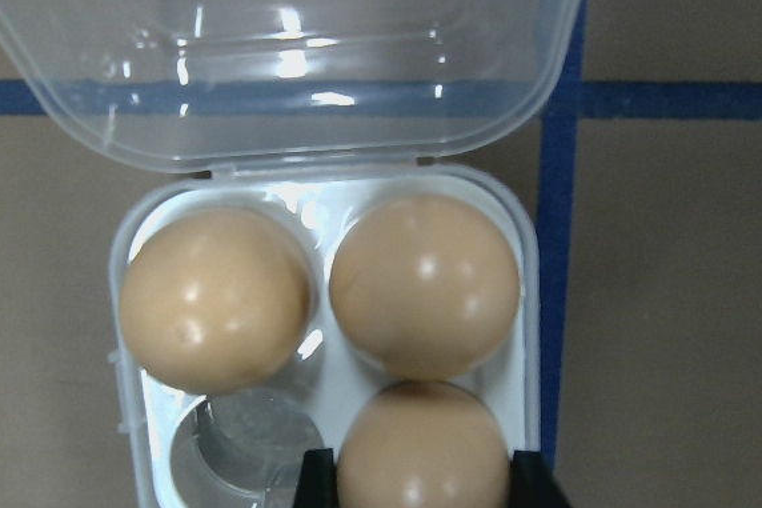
Could you tell me whether the smooth brown egg at <215, 300> would fit into a gap 0.09 metres wide?
[1] Yes
[2] No

[1] Yes

Tell me how far into the scene the smooth brown egg at <215, 300> sits, measured from the camera.
[1] 0.604 metres
[2] 0.123 metres
[3] 0.355 metres
[4] 0.209 metres

[2] 0.123 metres

